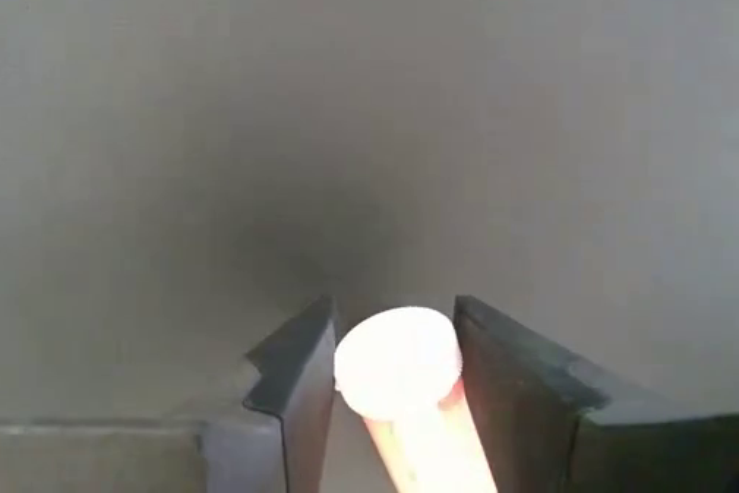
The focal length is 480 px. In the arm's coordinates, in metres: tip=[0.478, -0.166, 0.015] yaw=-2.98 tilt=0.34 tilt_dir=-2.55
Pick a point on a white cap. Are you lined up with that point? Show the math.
White cap: pixel (394, 362)
Spot straight below the gripper: (394, 316)
Gap right in the picture ≈ -0.006 m
Gap up in the picture ≈ -0.004 m
Picture right, in the arm's axes = (cos(yaw), sin(yaw)) = (cos(-2.98), sin(-2.98)) = (-0.987, -0.161)
Picture up, in the arm's axes = (-sin(yaw), cos(yaw)) = (0.161, -0.987)
Move = gap right × picture right + gap up × picture up = -0.006 × (-0.987, -0.161) + (-0.004) × (0.161, -0.987) = (0.005, 0.005) m
New position = tip + move = (0.478, -0.166) + (0.005, 0.005) = (0.483, -0.161) m
Length of the move = √(0.005² + 0.005²) = 0.007 m
Lined up (within 0.02 m)? 0.007 < 0.02, so yes
